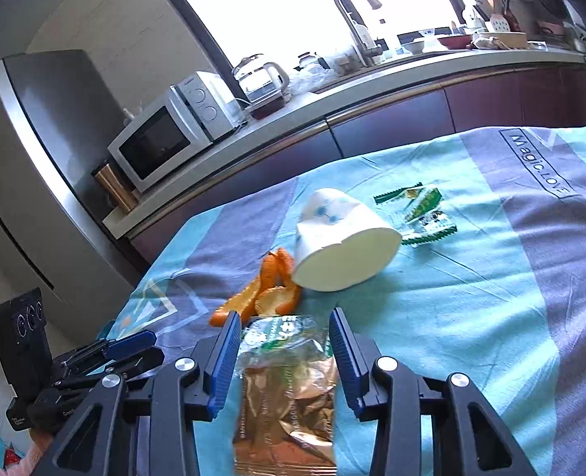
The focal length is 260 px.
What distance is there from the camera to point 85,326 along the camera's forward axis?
2.931 feet

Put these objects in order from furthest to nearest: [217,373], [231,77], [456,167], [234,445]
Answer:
[231,77], [456,167], [234,445], [217,373]

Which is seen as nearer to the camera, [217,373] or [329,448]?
[217,373]

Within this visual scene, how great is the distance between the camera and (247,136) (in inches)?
22.91

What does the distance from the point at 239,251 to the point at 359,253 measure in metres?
0.19

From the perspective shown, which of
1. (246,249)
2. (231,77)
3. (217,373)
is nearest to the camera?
(217,373)

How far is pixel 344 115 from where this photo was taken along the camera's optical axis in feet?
1.82

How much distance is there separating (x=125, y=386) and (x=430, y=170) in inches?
13.07

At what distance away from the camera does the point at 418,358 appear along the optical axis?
130 mm

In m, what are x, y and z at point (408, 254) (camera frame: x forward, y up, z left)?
(0.197, -0.012, -0.097)

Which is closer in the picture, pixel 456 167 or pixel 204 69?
pixel 456 167

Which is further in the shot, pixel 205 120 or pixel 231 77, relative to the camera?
pixel 231 77

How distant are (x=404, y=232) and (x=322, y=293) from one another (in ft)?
0.30

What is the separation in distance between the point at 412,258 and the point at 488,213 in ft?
0.29

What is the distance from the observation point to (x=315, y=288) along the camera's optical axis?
0.20 metres

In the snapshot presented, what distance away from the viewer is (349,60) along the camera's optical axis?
32.76 inches

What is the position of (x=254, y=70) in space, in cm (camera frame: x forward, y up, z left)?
(84.1, 67.0, 14.3)

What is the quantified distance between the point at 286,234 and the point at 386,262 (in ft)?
0.47

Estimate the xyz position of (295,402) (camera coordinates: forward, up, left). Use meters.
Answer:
(0.125, -0.095, -0.002)

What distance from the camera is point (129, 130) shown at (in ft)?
2.33

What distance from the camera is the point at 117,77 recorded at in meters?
0.86

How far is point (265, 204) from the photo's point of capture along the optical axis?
39.7 centimetres

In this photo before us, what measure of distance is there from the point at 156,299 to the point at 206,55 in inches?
43.61
